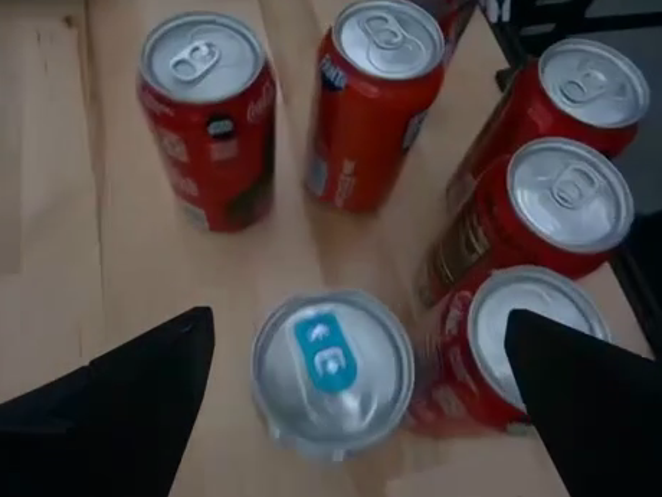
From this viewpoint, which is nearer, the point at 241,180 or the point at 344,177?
the point at 241,180

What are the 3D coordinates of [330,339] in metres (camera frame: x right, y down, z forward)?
(0.000, 0.029, 0.148)

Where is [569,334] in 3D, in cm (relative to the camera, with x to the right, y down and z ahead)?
(4.6, 1.7, 9.0)

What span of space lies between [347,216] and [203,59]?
0.147 m

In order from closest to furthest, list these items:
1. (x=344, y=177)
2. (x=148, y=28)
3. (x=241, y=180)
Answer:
(x=241, y=180)
(x=344, y=177)
(x=148, y=28)

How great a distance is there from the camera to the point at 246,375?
271 mm

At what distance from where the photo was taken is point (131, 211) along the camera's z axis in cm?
30.4

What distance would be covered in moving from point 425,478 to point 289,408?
0.157 metres

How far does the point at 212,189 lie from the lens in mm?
246

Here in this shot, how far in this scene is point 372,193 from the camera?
29.5 centimetres

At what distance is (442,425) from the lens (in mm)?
215

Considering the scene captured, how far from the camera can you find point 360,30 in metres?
0.224

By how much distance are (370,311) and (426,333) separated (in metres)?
0.054

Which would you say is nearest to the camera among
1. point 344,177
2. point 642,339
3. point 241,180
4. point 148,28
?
point 241,180

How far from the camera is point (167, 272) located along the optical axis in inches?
11.43

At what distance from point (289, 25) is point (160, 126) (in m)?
0.227

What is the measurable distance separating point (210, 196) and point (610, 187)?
0.631 ft

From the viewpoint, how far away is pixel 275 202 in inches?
12.56

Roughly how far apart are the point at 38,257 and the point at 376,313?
23.7cm

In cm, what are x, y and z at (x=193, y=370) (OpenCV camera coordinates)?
(-2.7, 2.4, 9.2)

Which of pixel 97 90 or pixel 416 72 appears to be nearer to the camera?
pixel 416 72

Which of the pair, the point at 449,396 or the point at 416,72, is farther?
the point at 416,72

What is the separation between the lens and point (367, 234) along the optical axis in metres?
0.317
